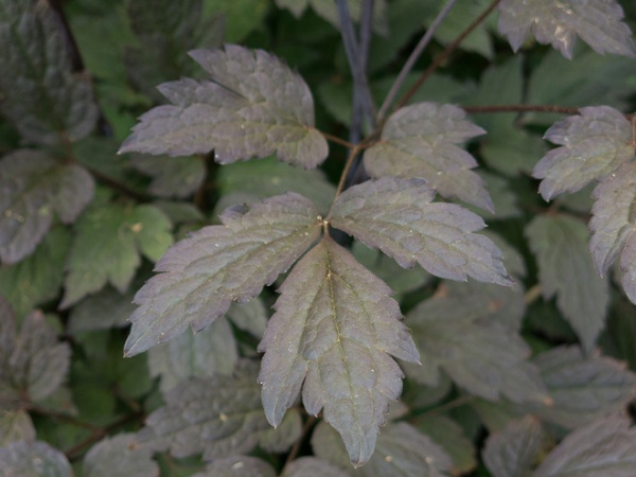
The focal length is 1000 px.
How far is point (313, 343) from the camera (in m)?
0.273
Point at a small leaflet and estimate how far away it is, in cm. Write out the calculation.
Pixel: (335, 347)
Opposite edges: (322, 239), (354, 463)
Span in pixels = √((354 − 322)² + (463 − 239)²) = 226 px
Real span ≈ 6.2 cm
Distance = focal length × real span / span in pixels = 1000 × 6.2 / 226 = 27.4 cm
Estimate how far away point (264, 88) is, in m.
0.315
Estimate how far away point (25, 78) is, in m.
0.359
